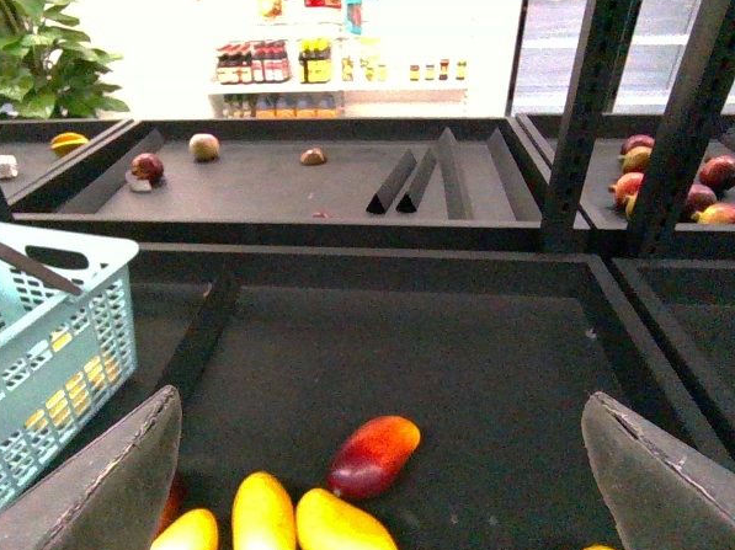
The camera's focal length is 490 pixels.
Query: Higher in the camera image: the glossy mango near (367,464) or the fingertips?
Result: the fingertips
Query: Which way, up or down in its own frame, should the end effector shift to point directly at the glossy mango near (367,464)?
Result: down
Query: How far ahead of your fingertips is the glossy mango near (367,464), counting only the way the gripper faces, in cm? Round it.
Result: 28
